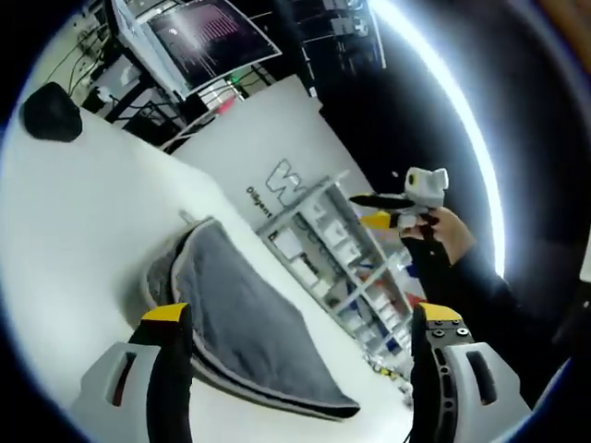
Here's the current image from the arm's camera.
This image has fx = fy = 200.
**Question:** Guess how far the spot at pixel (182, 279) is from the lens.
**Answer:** The spot at pixel (182, 279) sits about 16 cm away.

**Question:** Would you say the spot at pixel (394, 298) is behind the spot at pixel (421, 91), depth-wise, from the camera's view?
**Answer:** Yes

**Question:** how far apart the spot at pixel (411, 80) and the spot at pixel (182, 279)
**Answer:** approx 246 cm

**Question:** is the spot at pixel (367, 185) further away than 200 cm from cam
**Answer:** Yes

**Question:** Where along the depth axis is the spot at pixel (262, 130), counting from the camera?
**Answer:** Approximately 261 cm.

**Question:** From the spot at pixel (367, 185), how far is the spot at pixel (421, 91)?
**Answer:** approx 194 cm

